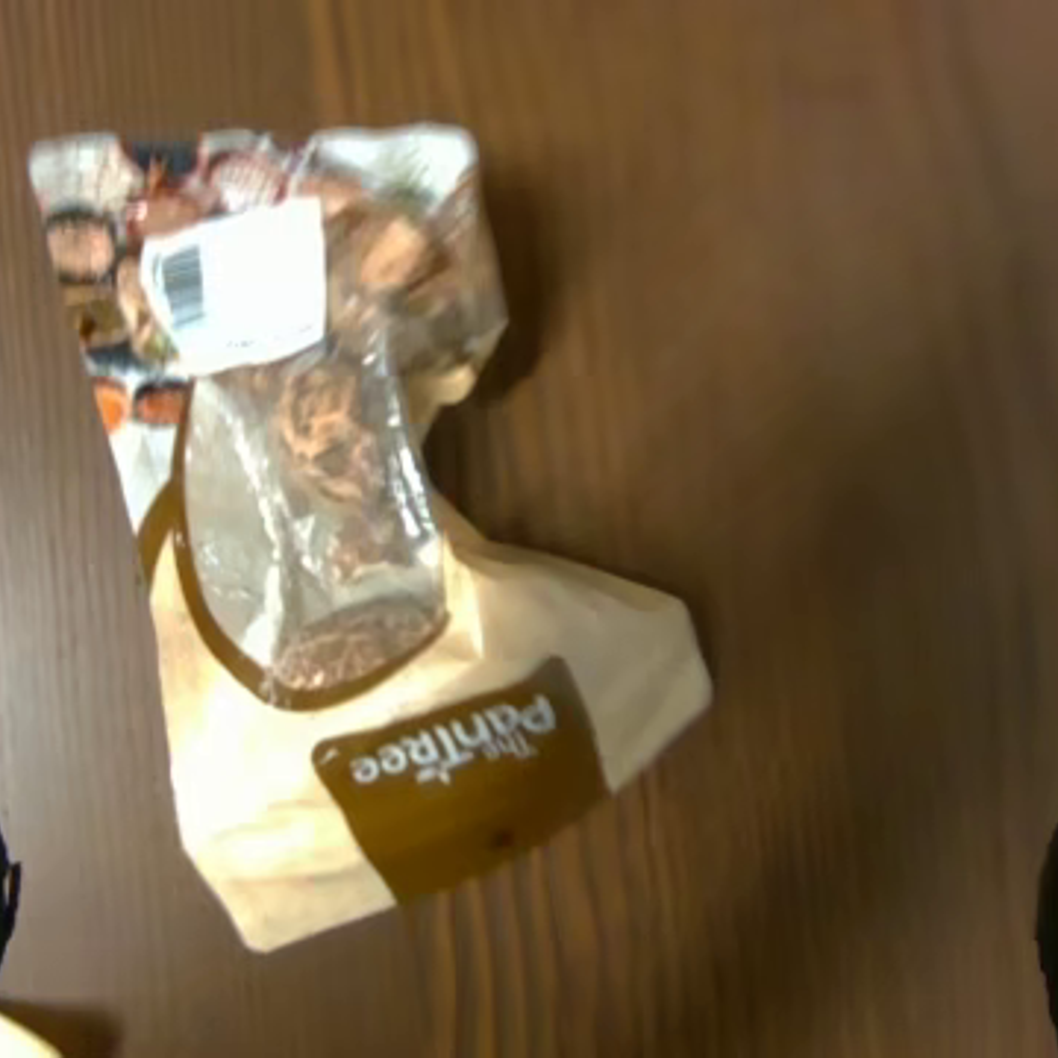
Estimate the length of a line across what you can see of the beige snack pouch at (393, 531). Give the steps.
True size ≈ 20.2 cm
Opposite edges: (305, 144), (471, 875)
Size in pixels = √((471 − 305)² + (875 − 144)²) = 750 px
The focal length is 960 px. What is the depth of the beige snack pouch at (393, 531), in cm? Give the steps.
Depth = focal length × true size ÷ size in pixels = 960 × 20.2 ÷ 750 = 25.9 cm
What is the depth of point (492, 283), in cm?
25.1
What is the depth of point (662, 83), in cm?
30.6
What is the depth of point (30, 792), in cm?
26.4
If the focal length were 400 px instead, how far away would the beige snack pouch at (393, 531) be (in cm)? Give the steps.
Depth = focal length × true size ÷ size in pixels = 400 × 20.2 ÷ 750 = 10.8 cm
